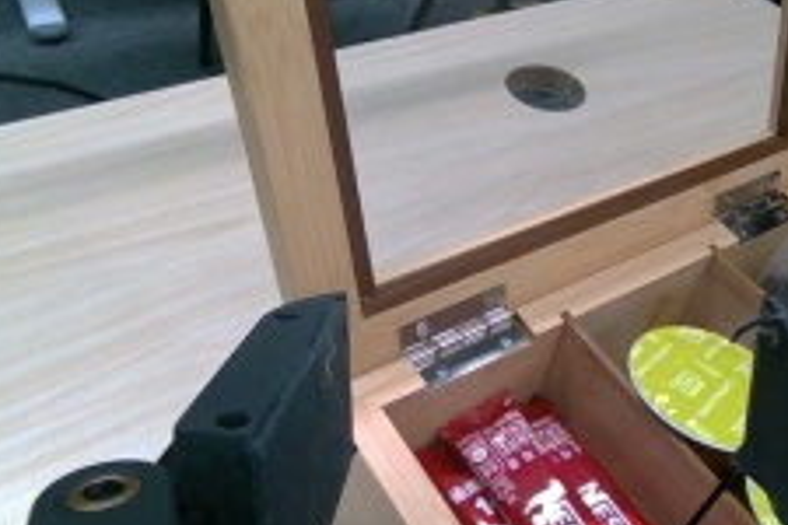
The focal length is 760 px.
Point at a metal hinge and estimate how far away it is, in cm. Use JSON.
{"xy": [471, 330], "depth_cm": 23.1}
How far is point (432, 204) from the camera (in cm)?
22.1
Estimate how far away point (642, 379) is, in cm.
22.8
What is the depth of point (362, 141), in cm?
20.3
